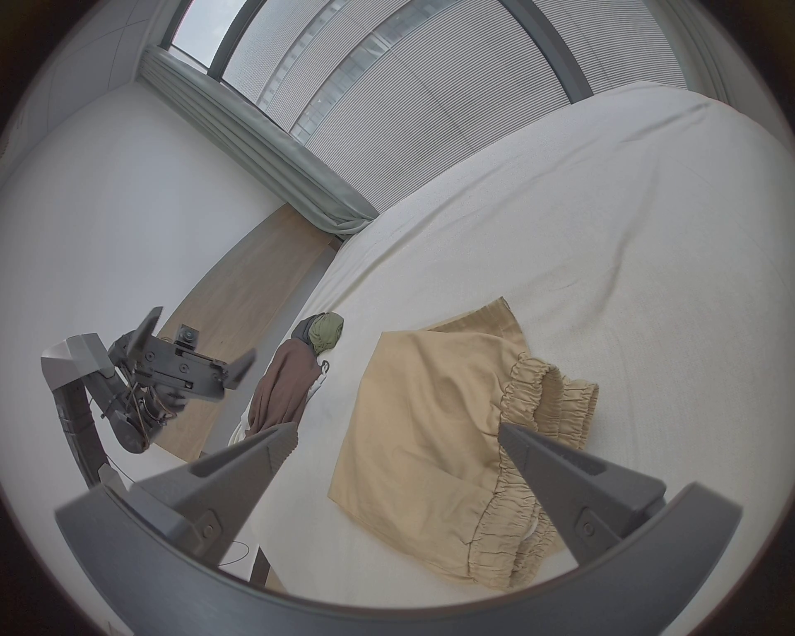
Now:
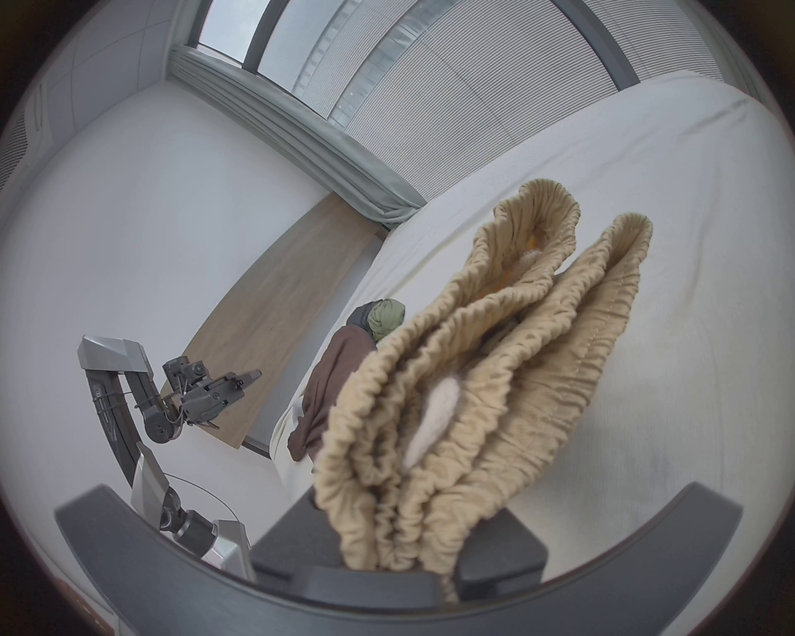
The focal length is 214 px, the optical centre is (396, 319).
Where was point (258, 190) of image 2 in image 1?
[212, 200]
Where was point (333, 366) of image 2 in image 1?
[276, 379]
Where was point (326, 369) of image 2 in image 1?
[268, 383]
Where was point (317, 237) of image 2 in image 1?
[269, 249]
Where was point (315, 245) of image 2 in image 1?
[267, 257]
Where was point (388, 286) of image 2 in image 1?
[332, 299]
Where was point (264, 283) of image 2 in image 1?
[214, 296]
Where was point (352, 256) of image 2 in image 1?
[304, 267]
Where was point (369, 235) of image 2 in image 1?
[322, 246]
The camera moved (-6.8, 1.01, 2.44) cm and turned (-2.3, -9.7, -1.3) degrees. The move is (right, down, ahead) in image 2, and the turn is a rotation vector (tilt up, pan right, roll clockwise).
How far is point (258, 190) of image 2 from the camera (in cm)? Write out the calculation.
Same point in image 1: (212, 200)
Lens distortion: too large to triangulate
Depth ≈ 98.6 cm
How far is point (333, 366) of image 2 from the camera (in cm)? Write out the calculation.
Same point in image 1: (276, 379)
Lens distortion: too large to triangulate
Depth ≈ 53.4 cm
